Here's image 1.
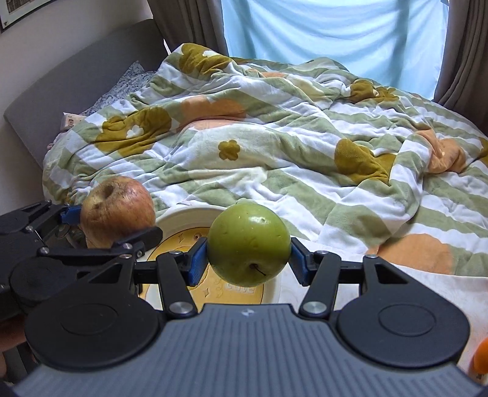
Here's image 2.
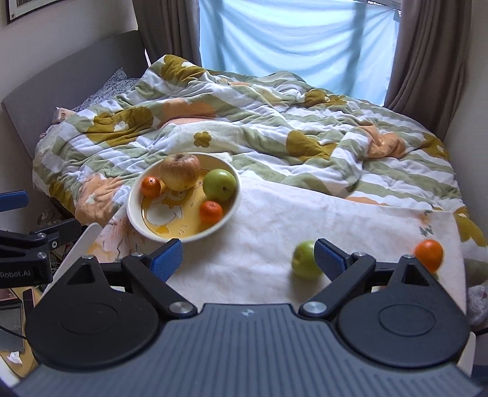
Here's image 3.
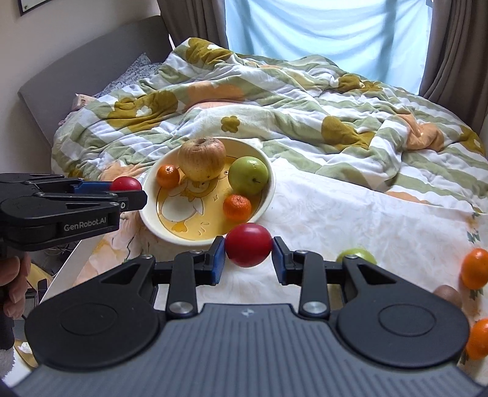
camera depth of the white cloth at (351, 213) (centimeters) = 28.7
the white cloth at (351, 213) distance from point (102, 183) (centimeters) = 30.5
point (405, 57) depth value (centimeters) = 92.8
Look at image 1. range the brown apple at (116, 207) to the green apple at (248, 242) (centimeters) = 10.9
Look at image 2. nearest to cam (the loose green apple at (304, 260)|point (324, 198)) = loose green apple at (304, 260)
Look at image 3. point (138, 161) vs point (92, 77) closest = point (138, 161)
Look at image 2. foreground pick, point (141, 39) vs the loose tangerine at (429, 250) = loose tangerine at (429, 250)
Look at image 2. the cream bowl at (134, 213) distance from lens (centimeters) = 33.6
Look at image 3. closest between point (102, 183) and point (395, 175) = point (102, 183)
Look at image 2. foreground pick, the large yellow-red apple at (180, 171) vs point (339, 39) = large yellow-red apple at (180, 171)
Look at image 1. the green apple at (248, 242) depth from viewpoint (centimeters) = 11.2
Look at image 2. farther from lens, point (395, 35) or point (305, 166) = point (395, 35)
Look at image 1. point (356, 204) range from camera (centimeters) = 43.8
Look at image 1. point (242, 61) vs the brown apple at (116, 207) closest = brown apple at (116, 207)
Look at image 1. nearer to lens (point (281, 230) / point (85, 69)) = point (281, 230)
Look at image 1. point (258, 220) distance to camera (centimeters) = 11.9
